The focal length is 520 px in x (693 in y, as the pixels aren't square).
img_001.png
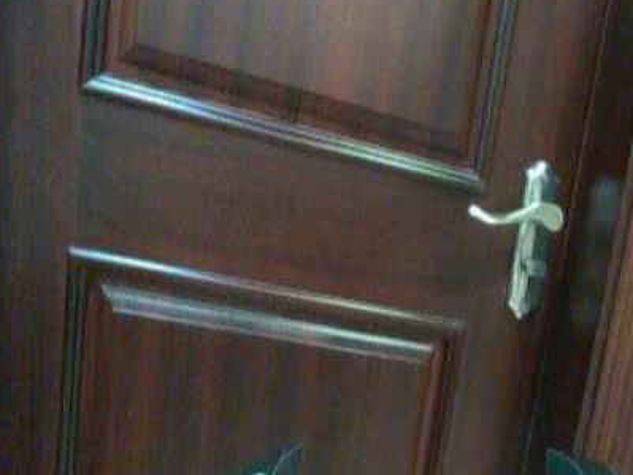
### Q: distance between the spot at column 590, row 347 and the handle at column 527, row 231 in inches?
~5.2 in.

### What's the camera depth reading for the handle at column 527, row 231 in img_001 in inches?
~24.4 in.

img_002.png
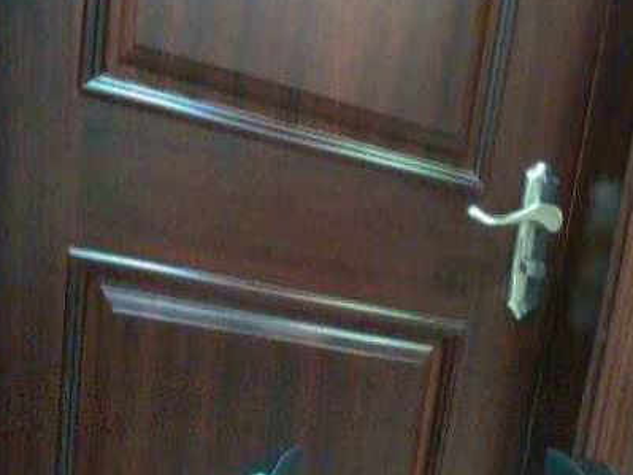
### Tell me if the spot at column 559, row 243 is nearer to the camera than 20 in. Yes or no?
No.

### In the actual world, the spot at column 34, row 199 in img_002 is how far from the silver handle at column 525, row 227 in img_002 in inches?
~21.8 in.

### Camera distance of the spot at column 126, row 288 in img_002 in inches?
~24.2 in.

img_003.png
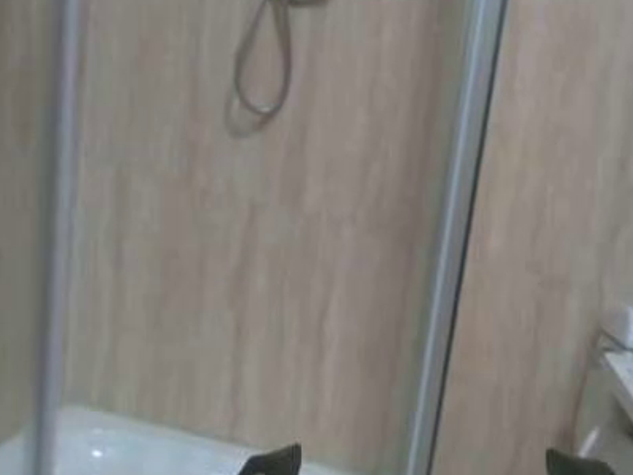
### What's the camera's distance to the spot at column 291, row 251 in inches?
~48.4 in.

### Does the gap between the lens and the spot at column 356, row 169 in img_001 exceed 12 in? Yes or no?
Yes.

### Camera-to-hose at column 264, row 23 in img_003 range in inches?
~48.1 in.

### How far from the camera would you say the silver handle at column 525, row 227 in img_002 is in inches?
~24.4 in.

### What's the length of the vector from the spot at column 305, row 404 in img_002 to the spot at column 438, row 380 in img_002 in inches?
~6.7 in.

